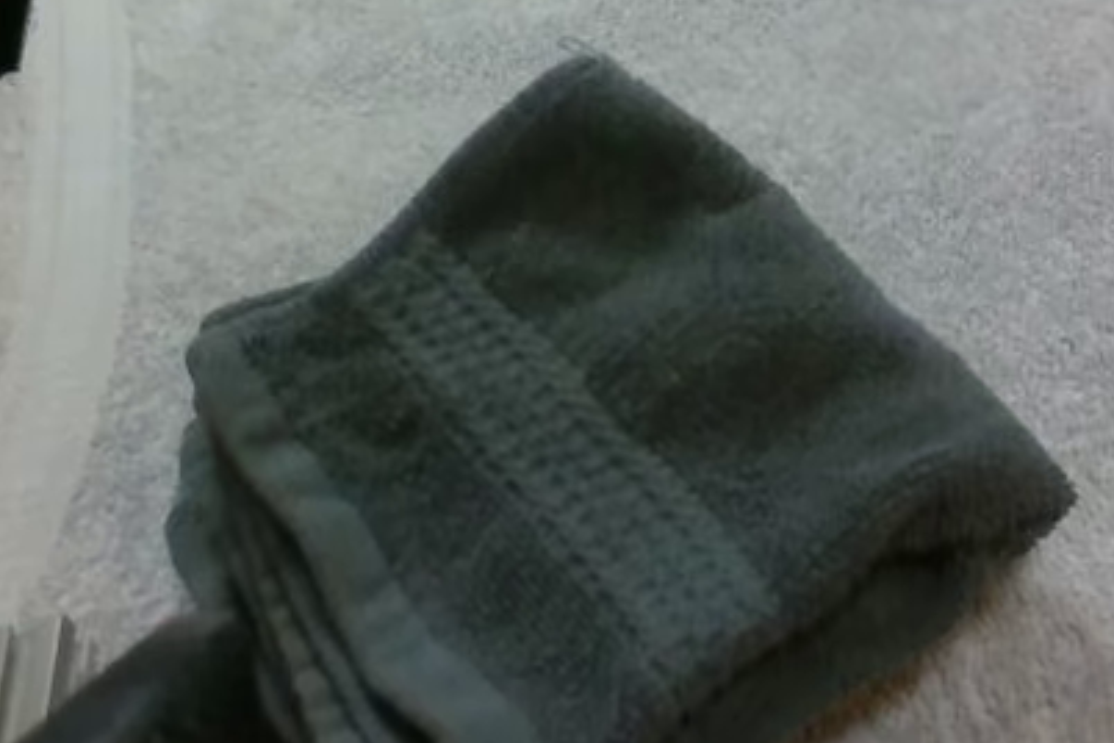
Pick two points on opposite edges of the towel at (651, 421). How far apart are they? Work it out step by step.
Physical size: about 13.8 cm
Opposite edges: (276, 698), (858, 269)
Size in pixels = sqrt((858 - 276)^2 + (698 - 269)^2) = 723 px
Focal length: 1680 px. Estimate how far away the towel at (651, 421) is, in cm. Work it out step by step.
Depth = focal length * physical size / size in pixels = 1680 * 13.8 / 723 = 32.1 cm
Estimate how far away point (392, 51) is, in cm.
50.2
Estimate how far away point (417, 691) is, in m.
0.294
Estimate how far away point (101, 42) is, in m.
0.531
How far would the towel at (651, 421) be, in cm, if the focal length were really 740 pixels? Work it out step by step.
Depth = focal length * physical size / size in pixels = 740 * 13.8 / 723 = 14.1 cm
